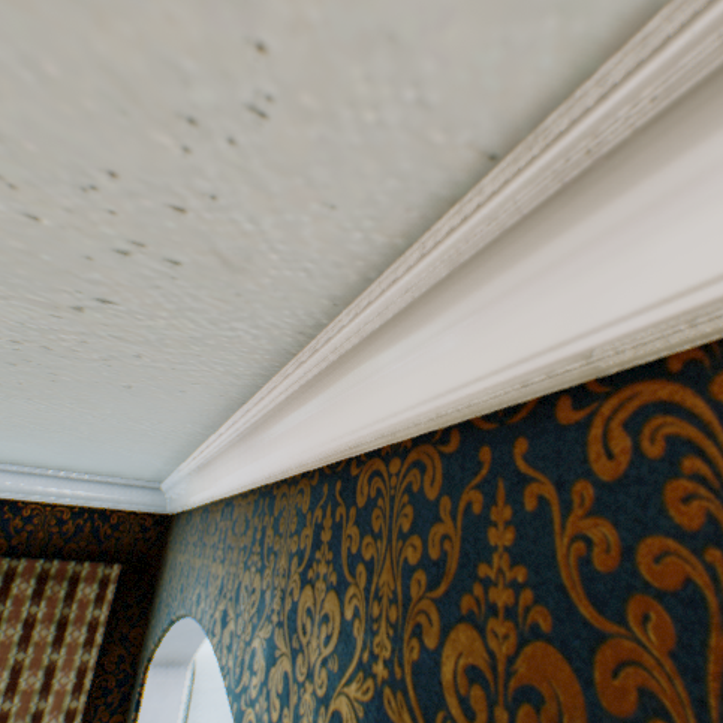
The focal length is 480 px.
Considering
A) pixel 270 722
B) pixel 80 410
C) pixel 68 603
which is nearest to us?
pixel 270 722

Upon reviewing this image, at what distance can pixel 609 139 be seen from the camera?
0.40 m

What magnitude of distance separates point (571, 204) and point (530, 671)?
0.46 metres

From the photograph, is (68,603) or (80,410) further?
(68,603)

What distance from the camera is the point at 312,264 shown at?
73 cm

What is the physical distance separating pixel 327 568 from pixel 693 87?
3.00ft

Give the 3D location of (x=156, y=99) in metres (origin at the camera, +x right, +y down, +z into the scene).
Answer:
(-0.19, -0.25, 0.49)

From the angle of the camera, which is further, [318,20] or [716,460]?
[318,20]

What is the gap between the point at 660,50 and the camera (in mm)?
350

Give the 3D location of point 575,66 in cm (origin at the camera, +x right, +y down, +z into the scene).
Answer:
(18, -25, 41)

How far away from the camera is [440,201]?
57 centimetres

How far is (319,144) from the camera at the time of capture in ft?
1.70

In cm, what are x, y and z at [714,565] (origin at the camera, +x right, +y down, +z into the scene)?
(26, 15, 33)

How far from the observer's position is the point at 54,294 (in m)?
0.91

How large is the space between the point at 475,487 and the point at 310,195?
0.41 m

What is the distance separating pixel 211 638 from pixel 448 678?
4.61ft

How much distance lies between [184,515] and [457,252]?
3.00m

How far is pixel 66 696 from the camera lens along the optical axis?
311 centimetres

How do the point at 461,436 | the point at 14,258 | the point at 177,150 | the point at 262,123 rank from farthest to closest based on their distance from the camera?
the point at 14,258
the point at 461,436
the point at 177,150
the point at 262,123

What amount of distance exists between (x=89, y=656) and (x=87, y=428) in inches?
85.7

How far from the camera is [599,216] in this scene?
0.43 meters

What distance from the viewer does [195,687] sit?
128 inches

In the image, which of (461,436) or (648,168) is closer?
(648,168)
